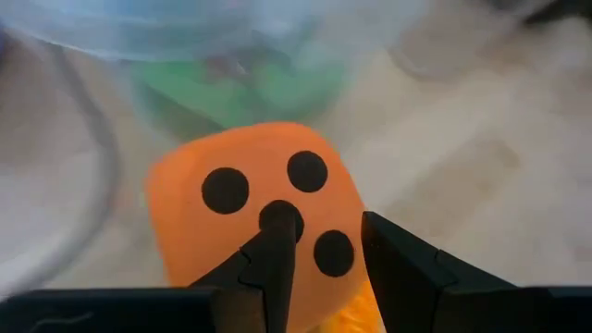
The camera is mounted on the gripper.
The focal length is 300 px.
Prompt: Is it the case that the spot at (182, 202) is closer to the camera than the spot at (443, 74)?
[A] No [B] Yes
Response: [B] Yes

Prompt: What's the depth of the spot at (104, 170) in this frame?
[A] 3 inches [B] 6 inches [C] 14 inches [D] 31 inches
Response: [B] 6 inches

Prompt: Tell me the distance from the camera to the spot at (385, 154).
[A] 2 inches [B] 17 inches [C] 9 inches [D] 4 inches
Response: [C] 9 inches

